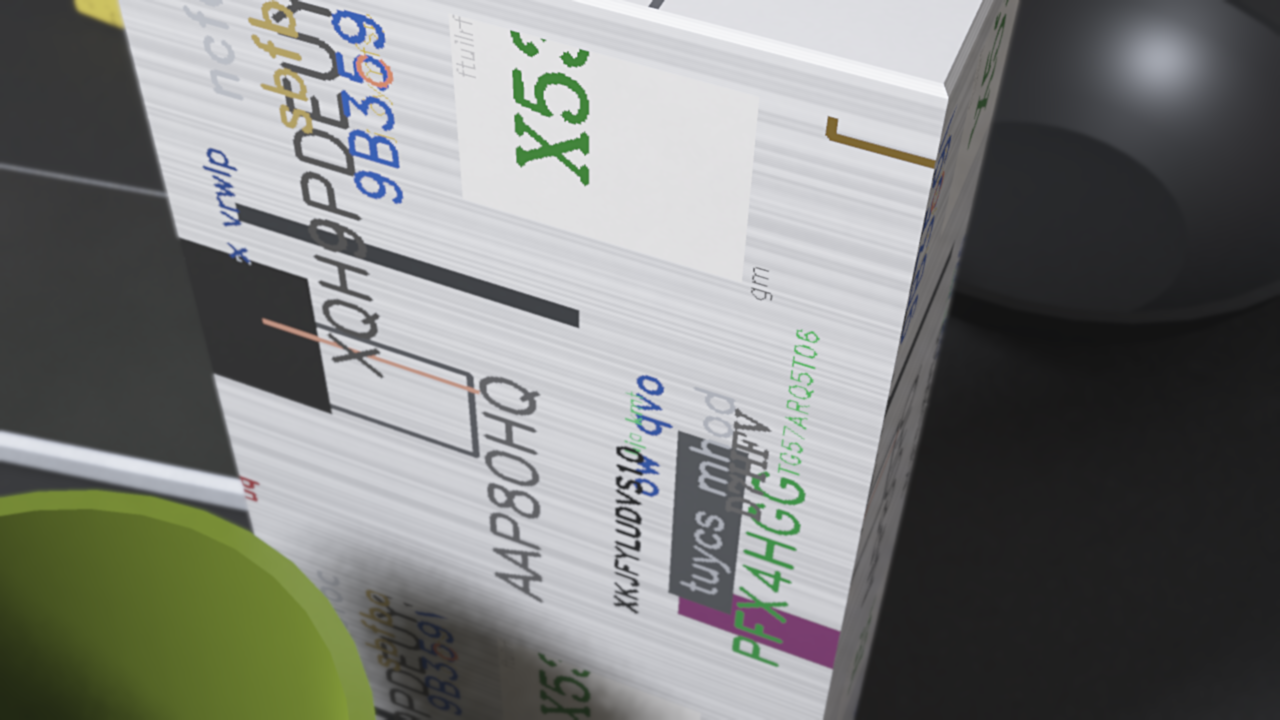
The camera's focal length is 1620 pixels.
### Point 394,706: more than 0.4 metres from the lens or not?
(A) No (B) Yes
(A)

### Checking: how far is point 460,679 from my camera right now?
(A) 0.249 metres (B) 0.769 metres (C) 1.352 metres (D) 0.438 metres
(A)

### distance camera point 262,35
(A) 0.268 metres (B) 0.168 metres (C) 0.105 metres (D) 0.066 metres
(B)

### the depth at point 742,467?
(A) 0.300 metres (B) 0.186 metres (C) 0.072 metres (D) 0.116 metres
(B)

